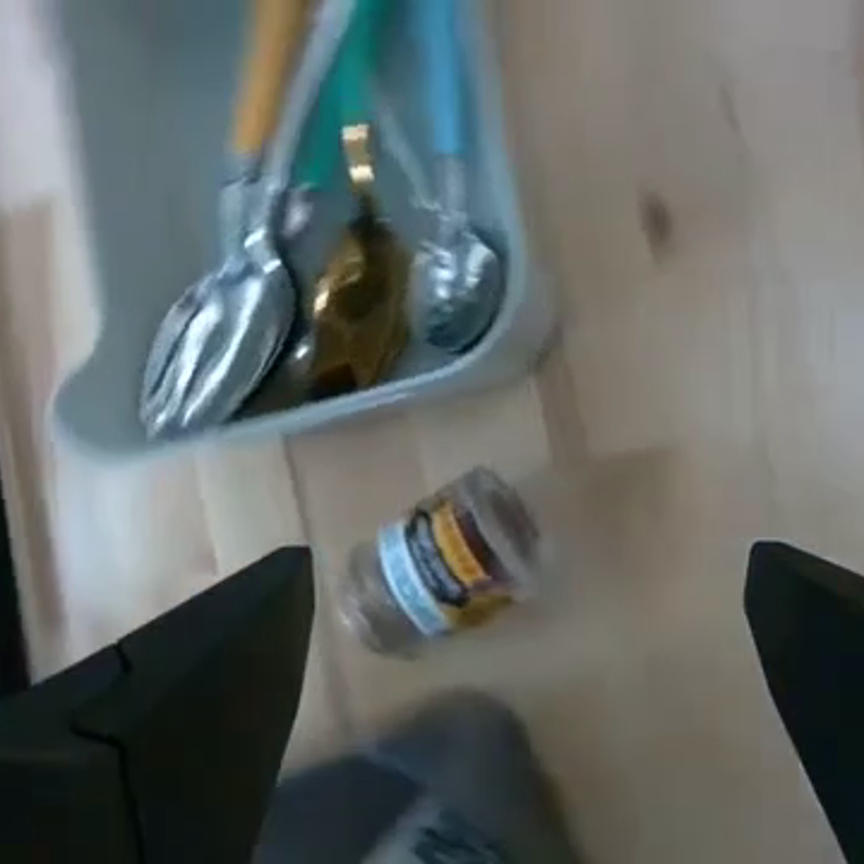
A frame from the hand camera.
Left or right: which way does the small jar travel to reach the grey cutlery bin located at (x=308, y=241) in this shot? left
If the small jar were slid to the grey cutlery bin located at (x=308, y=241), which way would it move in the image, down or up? up
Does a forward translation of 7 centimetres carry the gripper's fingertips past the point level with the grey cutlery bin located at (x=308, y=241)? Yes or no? no
